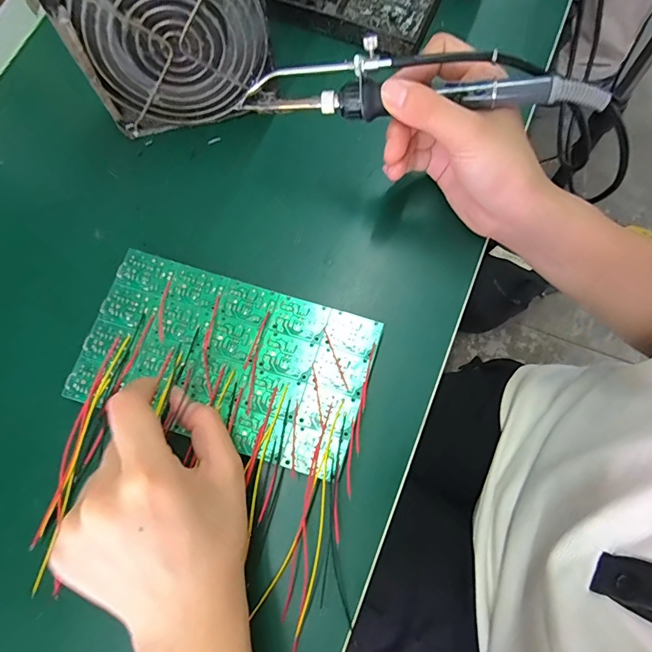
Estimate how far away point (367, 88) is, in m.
0.23
